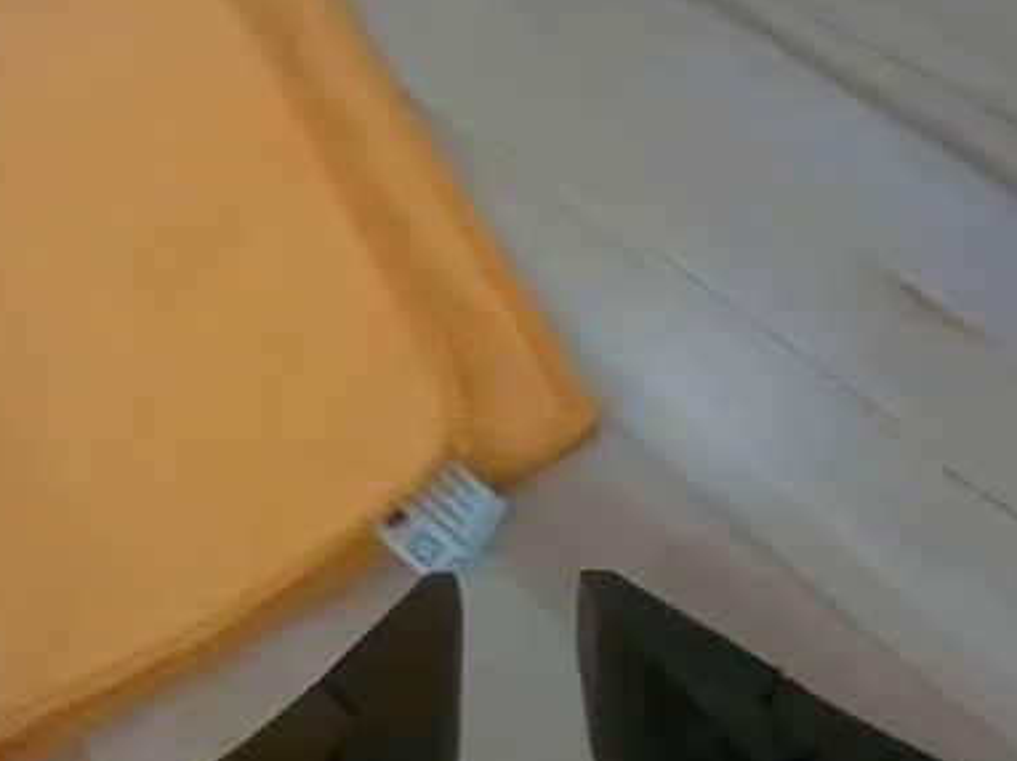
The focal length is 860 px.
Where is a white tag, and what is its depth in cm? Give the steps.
Location: (445, 525)
Edges: (406, 562), (483, 485)
Size in the image = sqrt((483 - 406)^2 + (562 - 485)^2) = 109 px
Physical size: about 2.0 cm
Distance = focal length * physical size / size in the image = 860 * 2.0 / 109 = 15.8 cm
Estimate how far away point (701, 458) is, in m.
0.153
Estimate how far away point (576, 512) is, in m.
0.157
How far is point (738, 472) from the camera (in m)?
0.150
